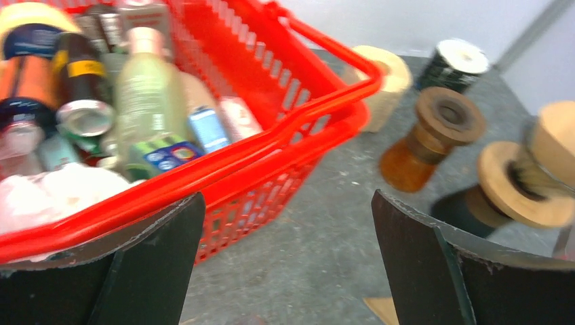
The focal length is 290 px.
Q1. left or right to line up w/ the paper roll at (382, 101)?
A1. Right, as far as I can tell.

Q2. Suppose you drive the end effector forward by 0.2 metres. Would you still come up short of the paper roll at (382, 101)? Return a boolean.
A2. True

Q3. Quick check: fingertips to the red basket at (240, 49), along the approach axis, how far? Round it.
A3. Approx. 26 centimetres.

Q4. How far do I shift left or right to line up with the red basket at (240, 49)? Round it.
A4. Probably 6 centimetres left.

